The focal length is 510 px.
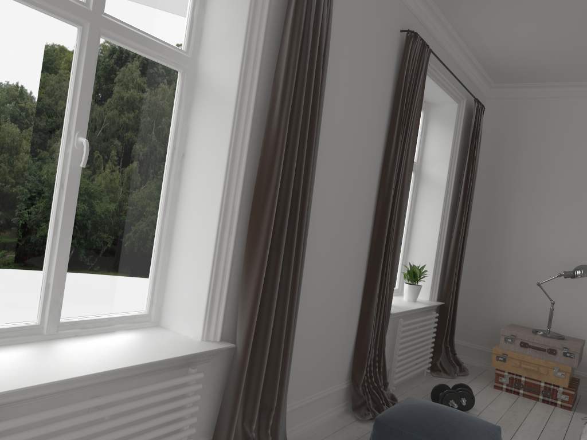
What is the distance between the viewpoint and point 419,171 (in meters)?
5.09

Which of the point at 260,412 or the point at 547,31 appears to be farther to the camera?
the point at 547,31

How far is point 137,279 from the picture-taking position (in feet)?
7.82

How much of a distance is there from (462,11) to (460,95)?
1121 mm

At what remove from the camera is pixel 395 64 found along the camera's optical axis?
3570 mm

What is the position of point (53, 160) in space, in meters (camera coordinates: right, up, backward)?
(-0.93, 0.23, -1.97)

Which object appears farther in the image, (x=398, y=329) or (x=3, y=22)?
(x=398, y=329)

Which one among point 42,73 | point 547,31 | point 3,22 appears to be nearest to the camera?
point 3,22

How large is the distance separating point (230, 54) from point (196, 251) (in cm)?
92

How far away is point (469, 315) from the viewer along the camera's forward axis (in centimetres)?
552

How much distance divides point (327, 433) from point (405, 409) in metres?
0.73

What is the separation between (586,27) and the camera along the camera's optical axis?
3.83m

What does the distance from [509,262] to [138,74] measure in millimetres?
4415

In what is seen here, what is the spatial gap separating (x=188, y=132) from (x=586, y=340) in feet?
14.5

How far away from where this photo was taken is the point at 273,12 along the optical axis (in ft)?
7.87

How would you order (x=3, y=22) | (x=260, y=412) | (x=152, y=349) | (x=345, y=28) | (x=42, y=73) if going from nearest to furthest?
(x=3, y=22) < (x=42, y=73) < (x=152, y=349) < (x=260, y=412) < (x=345, y=28)

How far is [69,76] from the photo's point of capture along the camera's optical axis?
1980 millimetres

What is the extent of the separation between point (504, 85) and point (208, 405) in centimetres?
466

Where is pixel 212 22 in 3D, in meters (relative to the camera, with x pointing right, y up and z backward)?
(-0.38, 0.94, -2.43)

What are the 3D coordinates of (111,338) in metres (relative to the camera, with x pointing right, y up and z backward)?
(-0.77, -0.50, -2.15)

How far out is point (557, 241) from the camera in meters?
5.11

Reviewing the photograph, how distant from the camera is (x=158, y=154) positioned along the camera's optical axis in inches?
94.2

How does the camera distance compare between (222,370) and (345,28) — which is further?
(345,28)
